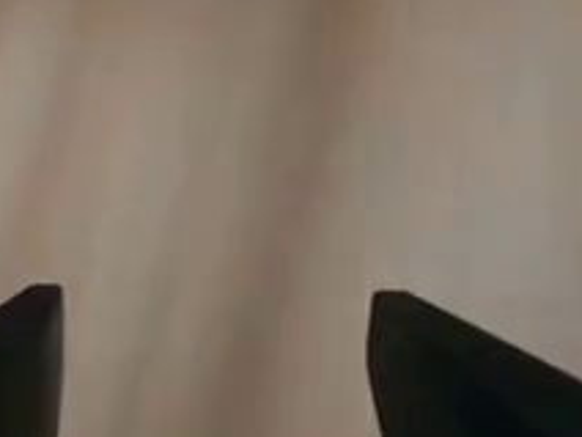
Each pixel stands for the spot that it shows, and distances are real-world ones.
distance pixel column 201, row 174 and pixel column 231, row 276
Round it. 0.04 m.
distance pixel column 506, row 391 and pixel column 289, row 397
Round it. 0.24 m.
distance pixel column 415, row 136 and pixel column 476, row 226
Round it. 0.04 m.
